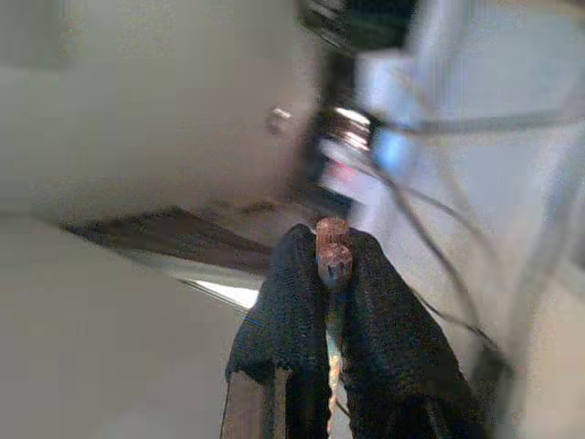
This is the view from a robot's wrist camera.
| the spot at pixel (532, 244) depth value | 0.461 meters |
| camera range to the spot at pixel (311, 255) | 0.080 meters |
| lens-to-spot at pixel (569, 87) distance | 0.440 meters |
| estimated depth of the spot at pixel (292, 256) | 0.079 meters |
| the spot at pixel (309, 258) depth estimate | 0.079 meters |
